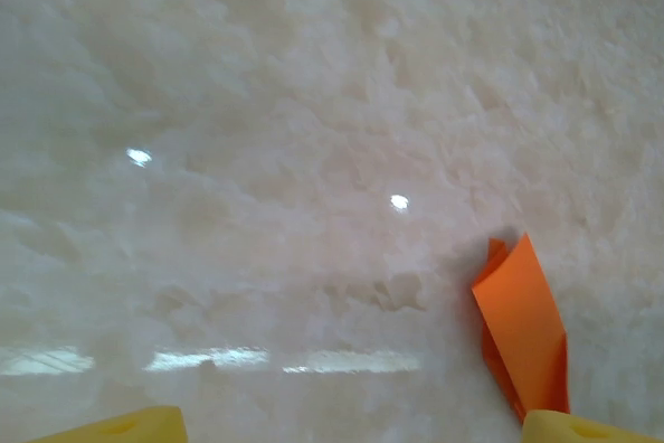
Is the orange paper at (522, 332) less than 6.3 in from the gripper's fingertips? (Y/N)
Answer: N
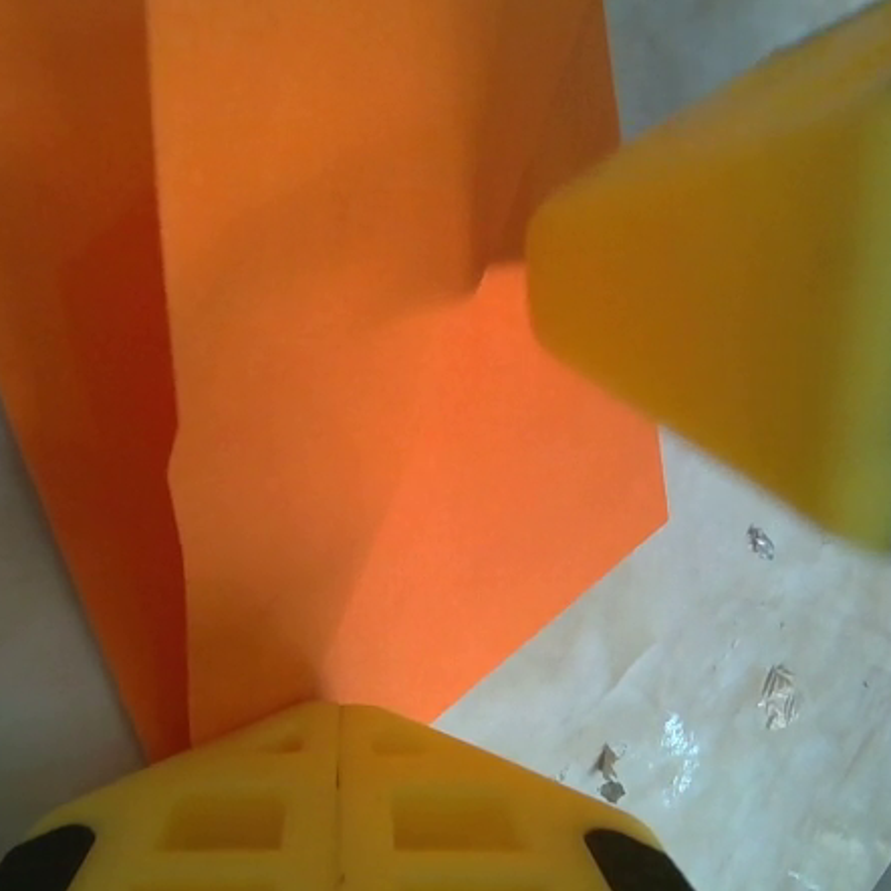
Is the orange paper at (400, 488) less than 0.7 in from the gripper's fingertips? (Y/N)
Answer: N
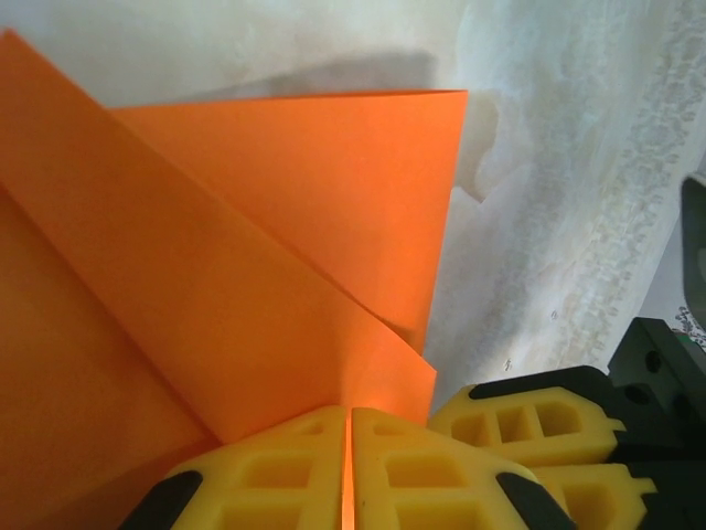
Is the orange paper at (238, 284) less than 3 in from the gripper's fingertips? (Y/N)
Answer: Y
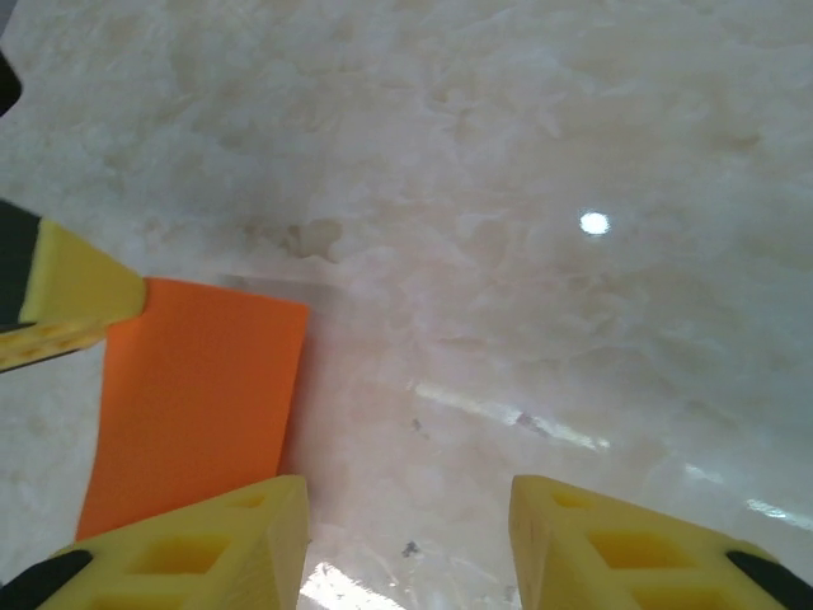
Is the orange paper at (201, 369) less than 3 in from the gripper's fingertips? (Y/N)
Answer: N
